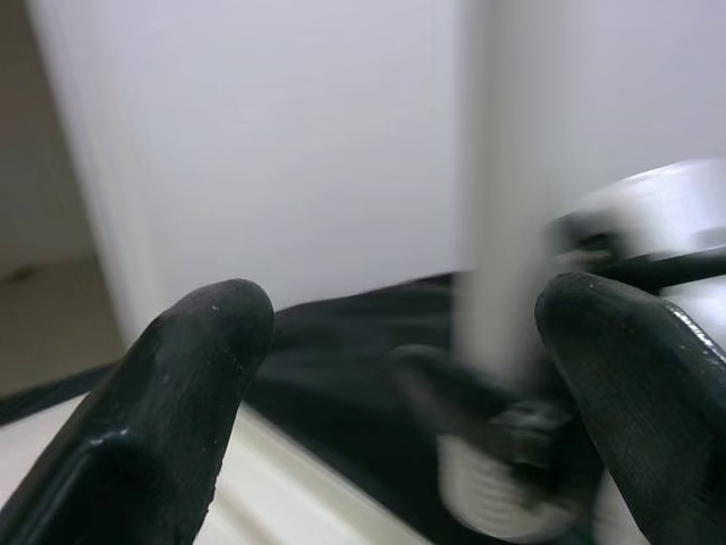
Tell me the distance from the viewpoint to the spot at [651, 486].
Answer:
6.6 cm
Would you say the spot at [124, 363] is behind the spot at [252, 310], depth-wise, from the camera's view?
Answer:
no
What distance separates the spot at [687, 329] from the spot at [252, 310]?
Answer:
7.2 cm
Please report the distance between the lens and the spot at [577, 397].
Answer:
8.7 cm
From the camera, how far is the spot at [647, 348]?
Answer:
6.8 cm
